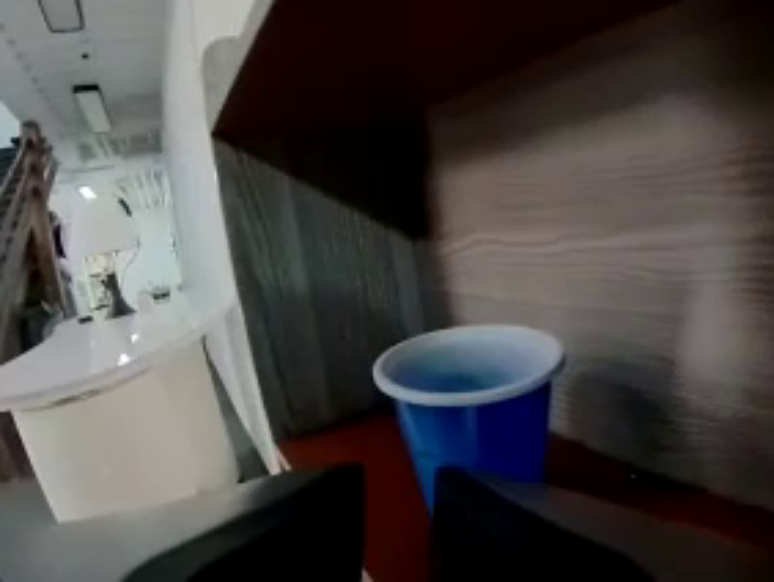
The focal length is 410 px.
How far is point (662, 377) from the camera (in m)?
0.17
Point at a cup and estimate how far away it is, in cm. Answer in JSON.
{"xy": [467, 404], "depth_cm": 13.4}
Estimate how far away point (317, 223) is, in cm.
27.2
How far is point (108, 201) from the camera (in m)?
1.09
